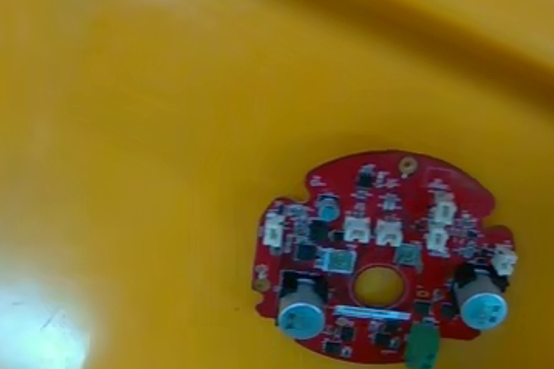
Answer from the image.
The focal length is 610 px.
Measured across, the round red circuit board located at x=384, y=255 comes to 89 millimetres.
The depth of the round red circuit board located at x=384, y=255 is 215 millimetres.
